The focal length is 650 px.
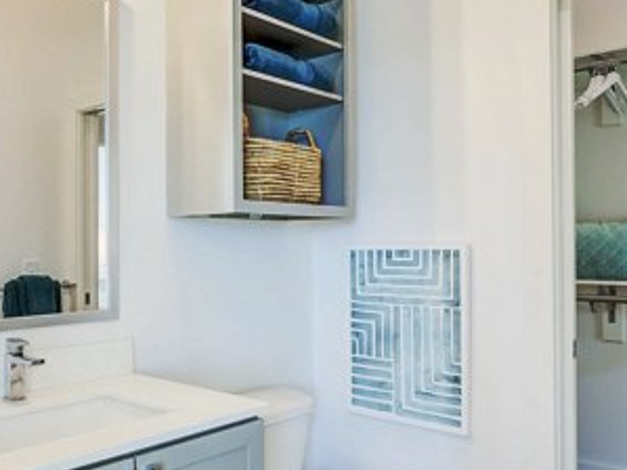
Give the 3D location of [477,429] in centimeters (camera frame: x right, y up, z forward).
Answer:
(53, -64, 216)

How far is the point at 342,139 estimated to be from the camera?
2283 mm

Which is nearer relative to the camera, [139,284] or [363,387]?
[139,284]

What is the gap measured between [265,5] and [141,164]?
2.04 ft

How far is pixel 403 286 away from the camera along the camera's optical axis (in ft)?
7.61

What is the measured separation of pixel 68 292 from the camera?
1747 mm

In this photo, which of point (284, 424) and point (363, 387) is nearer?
point (284, 424)

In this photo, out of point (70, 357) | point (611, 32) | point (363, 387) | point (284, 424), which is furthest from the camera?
point (611, 32)

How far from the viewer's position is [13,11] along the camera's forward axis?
1639 millimetres

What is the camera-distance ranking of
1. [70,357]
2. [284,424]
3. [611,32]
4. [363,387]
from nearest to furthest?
[70,357], [284,424], [363,387], [611,32]

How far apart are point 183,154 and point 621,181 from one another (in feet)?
7.57

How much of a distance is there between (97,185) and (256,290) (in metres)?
0.74

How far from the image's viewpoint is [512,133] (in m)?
2.09

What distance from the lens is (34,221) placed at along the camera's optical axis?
5.55 feet

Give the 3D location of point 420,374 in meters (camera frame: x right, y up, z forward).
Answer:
(0.36, -0.48, 2.27)

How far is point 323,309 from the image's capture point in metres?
2.54

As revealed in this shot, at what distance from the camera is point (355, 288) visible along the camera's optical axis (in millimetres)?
2446

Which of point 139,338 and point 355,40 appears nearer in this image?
point 139,338

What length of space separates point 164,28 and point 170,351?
1013mm

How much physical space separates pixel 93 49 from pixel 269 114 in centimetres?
70

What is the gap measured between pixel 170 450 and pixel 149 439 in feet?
0.21

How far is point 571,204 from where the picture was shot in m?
2.05

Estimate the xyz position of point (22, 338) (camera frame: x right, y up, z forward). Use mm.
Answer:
(-764, -272, 1631)
